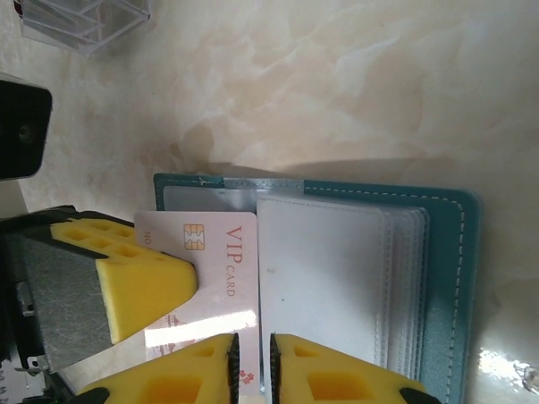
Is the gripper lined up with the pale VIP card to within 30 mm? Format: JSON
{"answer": true}
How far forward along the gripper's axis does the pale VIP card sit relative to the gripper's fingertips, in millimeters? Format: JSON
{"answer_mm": 60}
